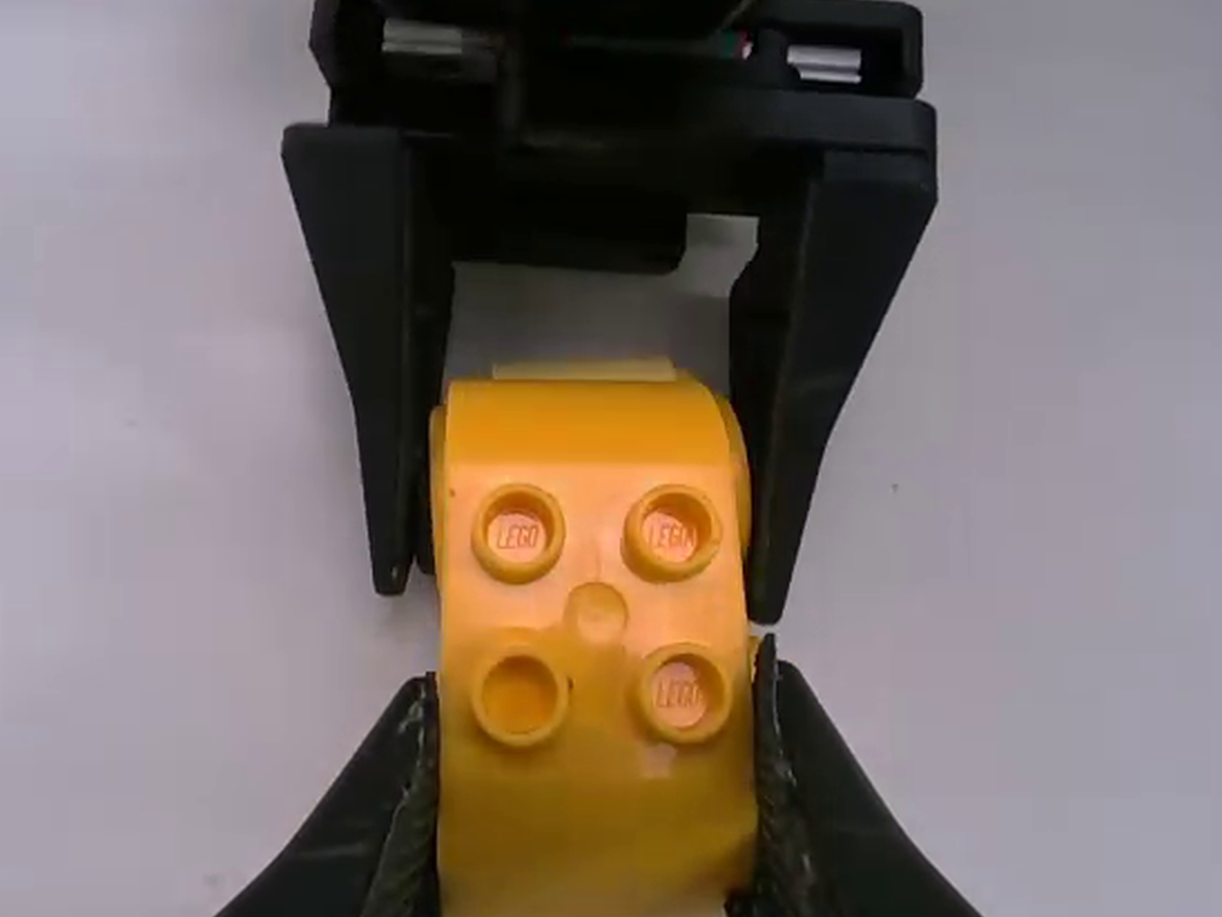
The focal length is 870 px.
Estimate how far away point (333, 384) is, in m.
0.189
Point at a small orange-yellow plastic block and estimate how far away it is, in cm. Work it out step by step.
Location: (589, 498)
Opposite edges: (443, 656), (746, 651)
Apparent span = √((746 − 443)² + (656 − 651)²) = 303 px
Actual span ≈ 3.1 cm
Depth = focal length × actual span / apparent span = 870 × 3.1 / 303 = 8.9 cm
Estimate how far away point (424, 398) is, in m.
0.153
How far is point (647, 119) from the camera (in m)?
0.135
